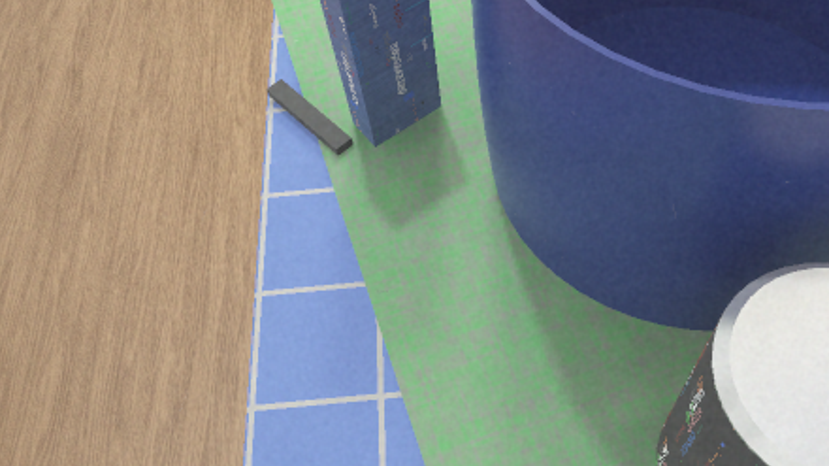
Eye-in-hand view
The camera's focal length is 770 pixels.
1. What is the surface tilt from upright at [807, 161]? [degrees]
approx. 0°
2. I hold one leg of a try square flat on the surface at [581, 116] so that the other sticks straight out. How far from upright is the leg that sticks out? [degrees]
approx. 90°
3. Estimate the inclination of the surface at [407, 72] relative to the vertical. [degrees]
approx. 0°
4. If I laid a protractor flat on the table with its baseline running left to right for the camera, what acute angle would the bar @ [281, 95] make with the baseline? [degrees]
approx. 48°
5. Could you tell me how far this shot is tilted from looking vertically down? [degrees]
approx. 33°
